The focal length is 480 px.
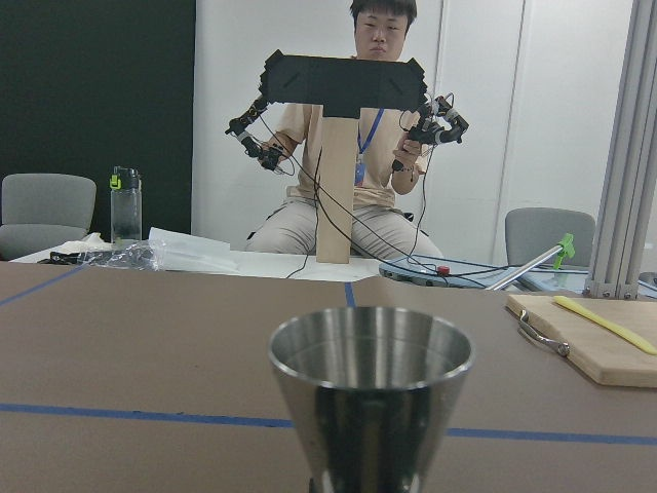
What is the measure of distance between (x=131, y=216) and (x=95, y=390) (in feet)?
2.84

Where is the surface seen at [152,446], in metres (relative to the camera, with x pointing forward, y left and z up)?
(0.300, 0.111, -0.124)

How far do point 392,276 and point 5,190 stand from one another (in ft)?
6.64

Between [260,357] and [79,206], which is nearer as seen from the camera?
[260,357]

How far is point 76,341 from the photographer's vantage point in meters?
0.45

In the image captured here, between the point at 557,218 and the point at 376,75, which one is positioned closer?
the point at 376,75

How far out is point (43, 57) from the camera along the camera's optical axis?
2.30 meters

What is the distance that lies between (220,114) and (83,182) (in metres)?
0.75

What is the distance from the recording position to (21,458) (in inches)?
11.00

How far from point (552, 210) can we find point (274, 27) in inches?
63.63

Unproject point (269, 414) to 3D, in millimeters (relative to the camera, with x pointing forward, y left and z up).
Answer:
(345, 43, -119)

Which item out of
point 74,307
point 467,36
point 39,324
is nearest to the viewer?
point 39,324

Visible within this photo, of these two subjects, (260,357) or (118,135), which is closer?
(260,357)

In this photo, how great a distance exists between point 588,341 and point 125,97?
241.4cm

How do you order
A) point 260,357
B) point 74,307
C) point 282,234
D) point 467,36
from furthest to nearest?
1. point 467,36
2. point 282,234
3. point 74,307
4. point 260,357

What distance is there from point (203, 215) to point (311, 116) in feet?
3.60

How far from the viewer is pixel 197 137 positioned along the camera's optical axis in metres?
2.51

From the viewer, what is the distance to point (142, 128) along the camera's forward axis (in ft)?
7.83

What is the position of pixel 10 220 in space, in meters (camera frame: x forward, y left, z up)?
(2.271, 1.519, 0.137)

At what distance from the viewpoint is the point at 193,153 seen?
250.8 centimetres

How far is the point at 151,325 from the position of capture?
0.51m

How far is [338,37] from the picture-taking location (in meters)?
2.46

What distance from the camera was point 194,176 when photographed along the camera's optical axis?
254.8cm
